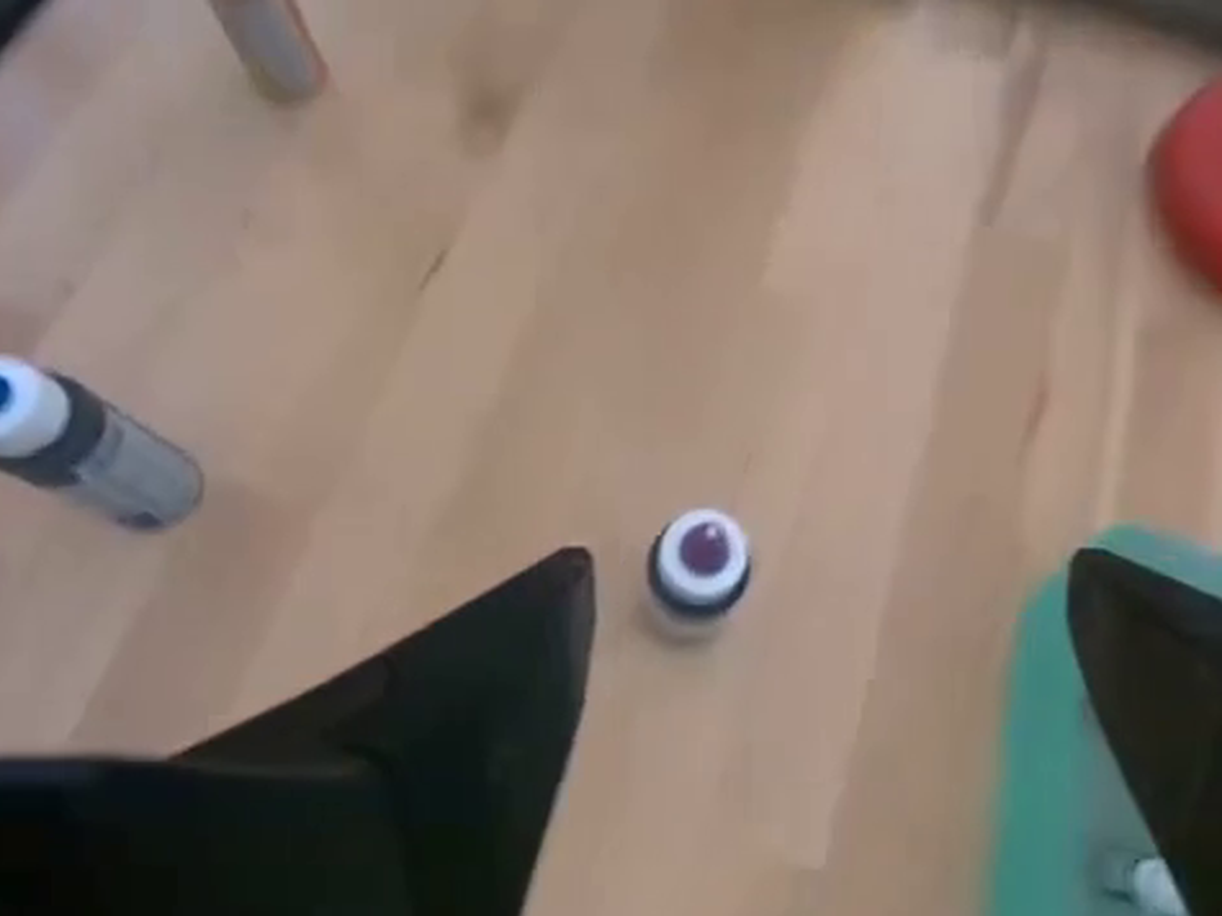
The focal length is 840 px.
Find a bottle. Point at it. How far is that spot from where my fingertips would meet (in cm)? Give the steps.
Where the fingertips would meet: pixel (820, 605), depth: about 10.9 cm
Bottle: pixel (37, 425), depth: about 25.1 cm
Forward = object depth - fingertip depth = 25.1 - 10.9 = 14.2 cm
Right of the fingertips: about -22.3 cm
Down from the fingertips: about -3.0 cm
Distance = sqrt(forward^2 + right^2 + down^2) = sqrt(14.2^2 + (-22.3)^2 + (-3.0)^2) = 26.6 cm
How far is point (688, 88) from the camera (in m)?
0.438
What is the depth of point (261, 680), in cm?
31.9
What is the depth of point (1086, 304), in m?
0.424
